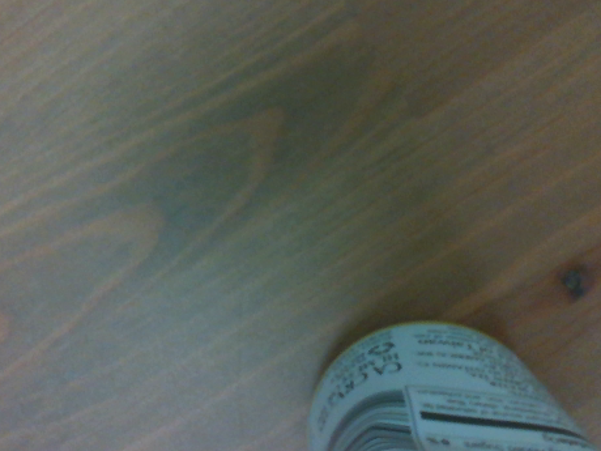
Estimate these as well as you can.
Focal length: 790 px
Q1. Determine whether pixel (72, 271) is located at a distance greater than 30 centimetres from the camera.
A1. No.

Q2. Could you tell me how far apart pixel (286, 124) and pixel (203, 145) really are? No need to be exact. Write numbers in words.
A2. Two centimetres.

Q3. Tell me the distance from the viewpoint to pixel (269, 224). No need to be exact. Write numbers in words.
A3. Twenty centimetres.

